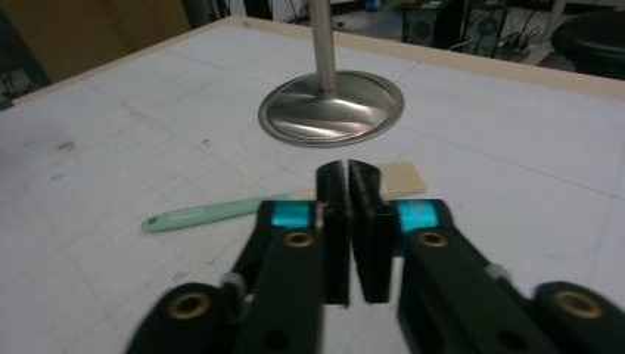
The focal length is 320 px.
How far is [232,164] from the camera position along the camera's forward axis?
0.890ft

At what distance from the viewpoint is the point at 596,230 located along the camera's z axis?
0.598ft

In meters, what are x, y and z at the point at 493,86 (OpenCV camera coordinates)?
(0.179, -0.090, 0.314)

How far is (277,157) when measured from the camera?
0.27 meters

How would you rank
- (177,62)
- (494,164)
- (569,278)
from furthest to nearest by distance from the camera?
(177,62) > (494,164) > (569,278)

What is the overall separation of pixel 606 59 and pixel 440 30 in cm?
82.6

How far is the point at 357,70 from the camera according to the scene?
376mm

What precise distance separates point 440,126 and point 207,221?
0.21 meters

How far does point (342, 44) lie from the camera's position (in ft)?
1.48

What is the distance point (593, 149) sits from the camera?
0.23 metres

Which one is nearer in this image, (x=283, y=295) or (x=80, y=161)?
(x=283, y=295)

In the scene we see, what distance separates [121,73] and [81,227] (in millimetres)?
318

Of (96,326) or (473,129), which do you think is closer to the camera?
(96,326)

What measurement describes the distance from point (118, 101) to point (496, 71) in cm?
44.1

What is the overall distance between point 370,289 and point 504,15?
5.609ft

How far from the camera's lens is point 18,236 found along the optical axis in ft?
0.78

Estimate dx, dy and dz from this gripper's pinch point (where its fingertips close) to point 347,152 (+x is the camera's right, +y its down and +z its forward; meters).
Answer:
(0.020, -0.029, 0.152)

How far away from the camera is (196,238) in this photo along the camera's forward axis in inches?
8.50

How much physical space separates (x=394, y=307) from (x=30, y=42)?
6.677 feet

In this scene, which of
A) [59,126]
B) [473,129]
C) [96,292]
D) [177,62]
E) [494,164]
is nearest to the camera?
[96,292]

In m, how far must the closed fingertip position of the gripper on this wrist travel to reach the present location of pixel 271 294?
0.06

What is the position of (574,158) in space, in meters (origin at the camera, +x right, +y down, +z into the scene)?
(0.188, -0.014, 0.227)

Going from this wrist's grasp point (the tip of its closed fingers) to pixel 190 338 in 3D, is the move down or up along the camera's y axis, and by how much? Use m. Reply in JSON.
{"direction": "down", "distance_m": 0.016}

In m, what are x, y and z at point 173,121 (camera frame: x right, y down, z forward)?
(-0.148, -0.060, 0.341)

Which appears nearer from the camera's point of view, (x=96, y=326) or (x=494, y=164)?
(x=96, y=326)

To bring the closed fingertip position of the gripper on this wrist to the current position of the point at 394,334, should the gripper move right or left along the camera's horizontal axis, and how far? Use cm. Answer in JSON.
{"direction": "right", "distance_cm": 3.1}

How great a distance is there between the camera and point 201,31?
603 millimetres
